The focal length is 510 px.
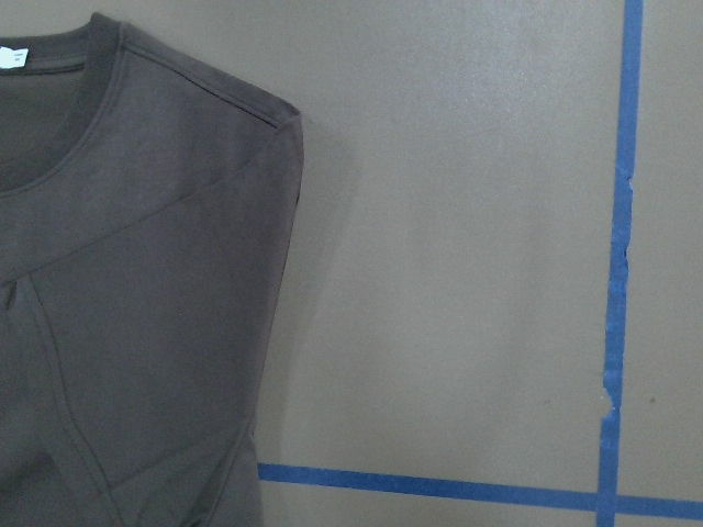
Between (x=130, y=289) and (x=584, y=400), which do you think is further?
(x=130, y=289)

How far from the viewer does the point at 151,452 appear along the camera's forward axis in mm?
290

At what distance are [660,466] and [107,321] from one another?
12.52 inches

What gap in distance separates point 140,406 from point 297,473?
0.098 meters

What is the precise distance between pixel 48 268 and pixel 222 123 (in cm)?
13.4

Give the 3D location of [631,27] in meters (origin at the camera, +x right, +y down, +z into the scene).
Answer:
(0.154, -0.130, 0.280)

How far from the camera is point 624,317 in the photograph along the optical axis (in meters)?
0.275

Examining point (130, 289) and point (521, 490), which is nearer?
point (521, 490)

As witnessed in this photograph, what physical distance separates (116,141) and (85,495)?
8.18 inches

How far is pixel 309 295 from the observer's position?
29.0 centimetres

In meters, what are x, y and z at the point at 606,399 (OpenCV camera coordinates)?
(0.137, 0.074, 0.274)

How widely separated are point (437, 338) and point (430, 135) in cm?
11.5

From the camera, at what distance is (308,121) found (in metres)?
0.294

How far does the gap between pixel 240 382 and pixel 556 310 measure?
0.181 meters

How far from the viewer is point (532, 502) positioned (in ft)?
0.904

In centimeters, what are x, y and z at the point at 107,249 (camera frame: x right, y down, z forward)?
(-14.5, -0.7, 29.9)

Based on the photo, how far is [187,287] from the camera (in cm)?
29.5

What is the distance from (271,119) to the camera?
0.292 m

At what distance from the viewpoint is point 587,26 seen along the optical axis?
283mm

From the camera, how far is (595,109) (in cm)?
28.1
